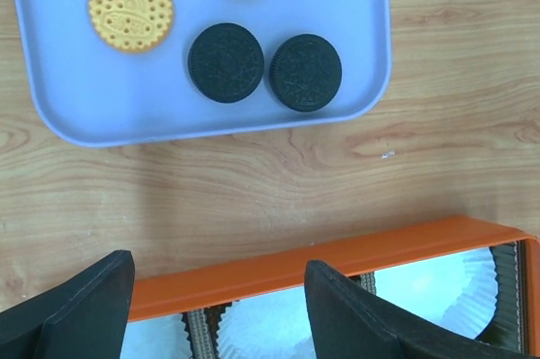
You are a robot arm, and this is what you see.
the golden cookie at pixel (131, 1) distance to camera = 24.0 centimeters
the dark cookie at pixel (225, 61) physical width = 4.5 centimeters
